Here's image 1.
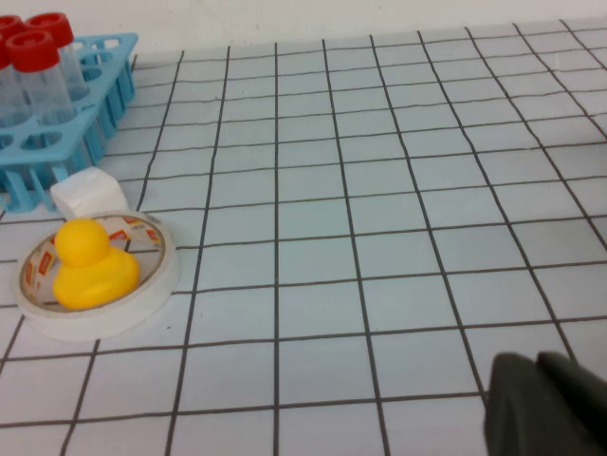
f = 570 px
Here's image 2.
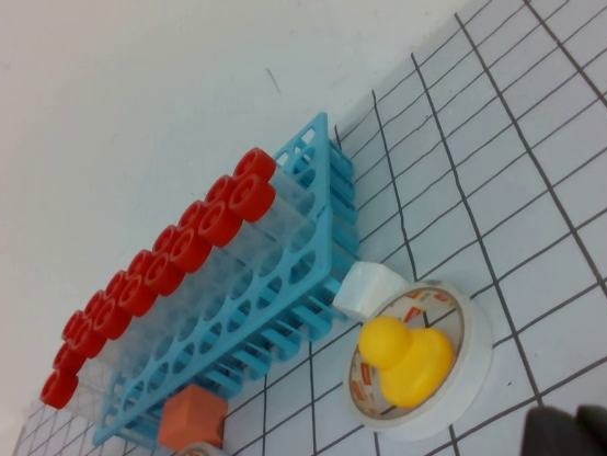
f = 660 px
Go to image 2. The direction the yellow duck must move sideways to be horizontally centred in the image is left.
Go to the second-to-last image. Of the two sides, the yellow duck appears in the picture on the left.
